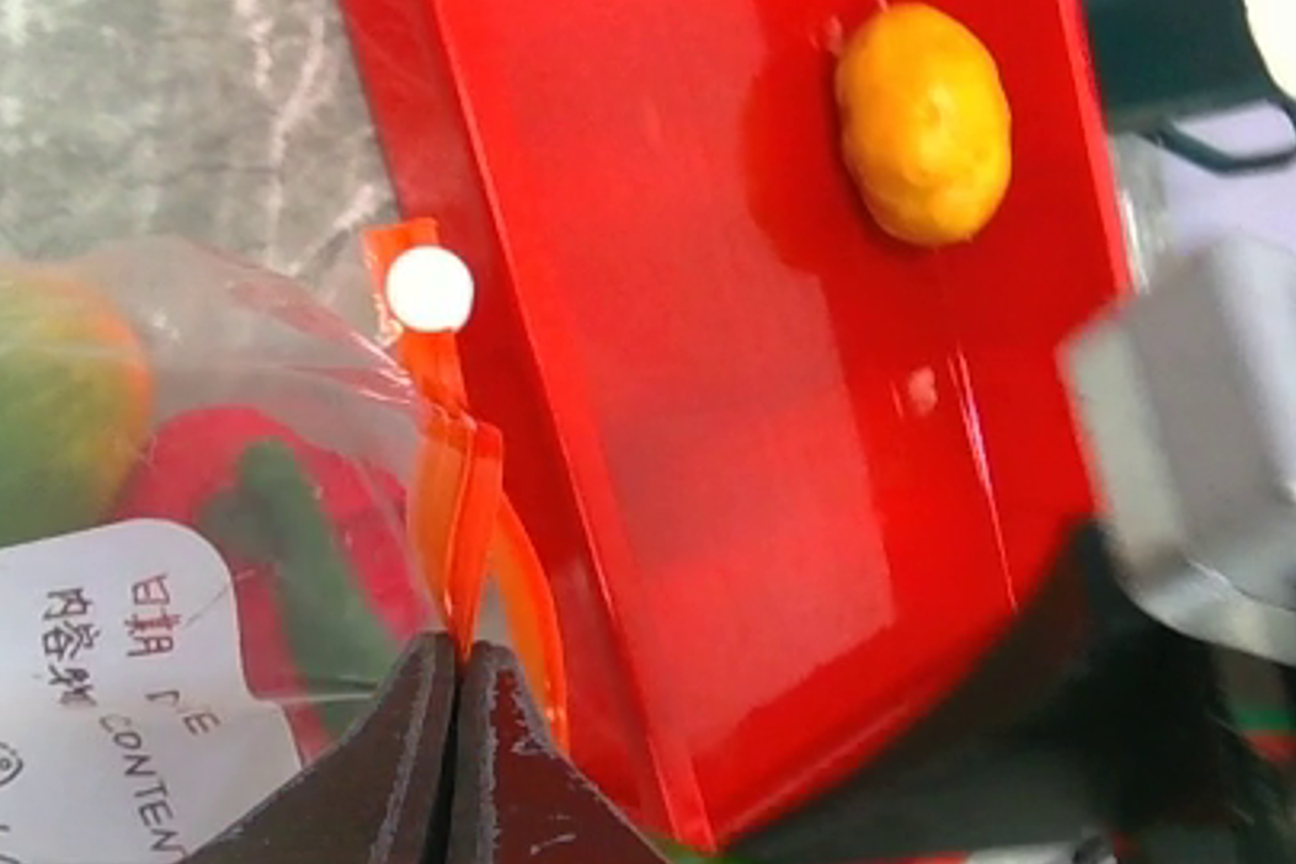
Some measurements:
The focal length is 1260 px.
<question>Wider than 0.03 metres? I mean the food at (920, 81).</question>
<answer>Yes.</answer>
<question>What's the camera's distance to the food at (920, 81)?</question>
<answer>The depth is 0.466 metres.</answer>
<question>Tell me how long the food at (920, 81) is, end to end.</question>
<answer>0.092 metres.</answer>
